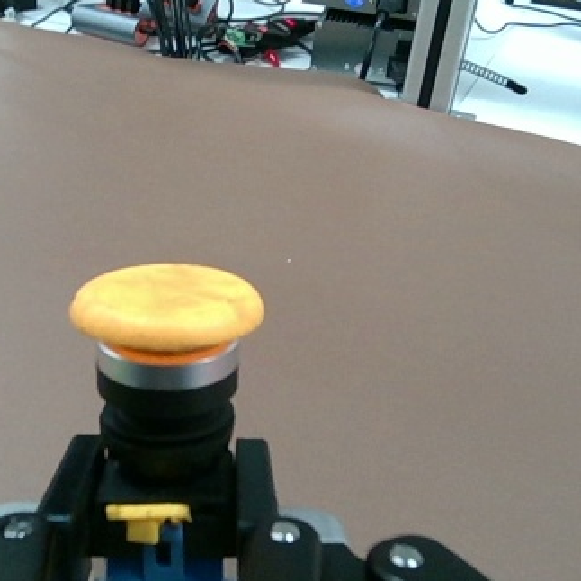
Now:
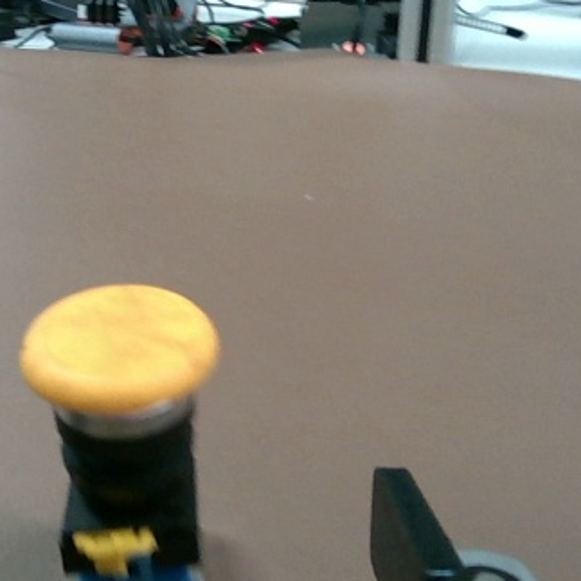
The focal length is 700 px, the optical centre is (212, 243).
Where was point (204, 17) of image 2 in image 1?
[223, 9]
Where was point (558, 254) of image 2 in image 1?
[505, 354]
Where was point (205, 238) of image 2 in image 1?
hidden
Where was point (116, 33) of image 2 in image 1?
[133, 23]
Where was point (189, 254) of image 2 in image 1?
hidden
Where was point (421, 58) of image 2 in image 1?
[423, 102]
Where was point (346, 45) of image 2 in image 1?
[356, 67]
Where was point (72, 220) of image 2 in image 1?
[69, 262]
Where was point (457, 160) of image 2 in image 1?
[436, 228]
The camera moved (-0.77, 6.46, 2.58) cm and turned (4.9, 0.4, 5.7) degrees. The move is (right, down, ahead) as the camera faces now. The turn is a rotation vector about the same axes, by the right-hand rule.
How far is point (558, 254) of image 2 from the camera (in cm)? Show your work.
Same point in image 1: (505, 354)
Lens distortion: small
With the camera's turn undone = (505, 354) rotated by (-4.9, -0.4, -5.7) degrees = (516, 386)
Parallax in y = 386 - 254 = 132 px
Pixels from centre = 386 - 243 = 143 px
Depth = (focal length × move down - pixels from centre × move ahead) / parallax = (700 × 6.46 - 143 × 2.58) / 132 = (4522 - 368.94) / 132 = 4153.06 / 132 = 31.5 cm
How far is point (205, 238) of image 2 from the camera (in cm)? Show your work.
Same point in image 1: hidden, so can't triangulate
Depth by eye ≈ 33.9 cm
